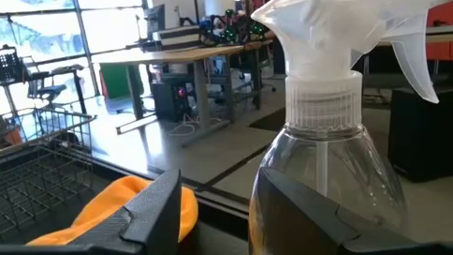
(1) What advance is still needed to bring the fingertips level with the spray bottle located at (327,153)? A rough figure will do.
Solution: Approximately 3cm.
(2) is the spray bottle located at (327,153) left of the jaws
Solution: no
